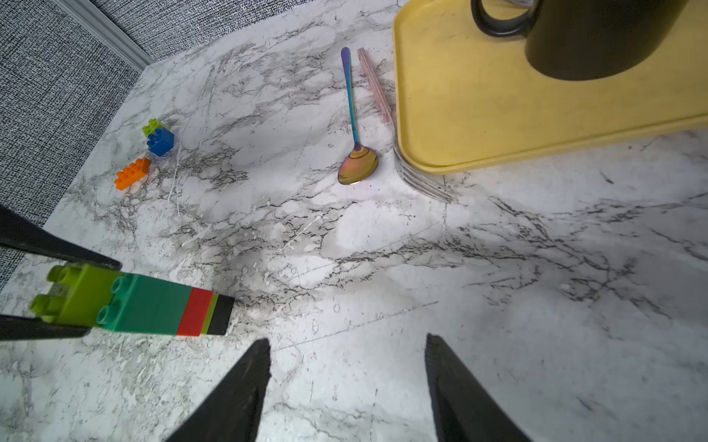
Prompt: The spoon @ (360, 164) - right of the hand or not?
Response: Yes.

Prompt: remaining gripper advance to the spoon @ (360, 164)? Roughly is fine.
Response: Approximately 0.16 m.

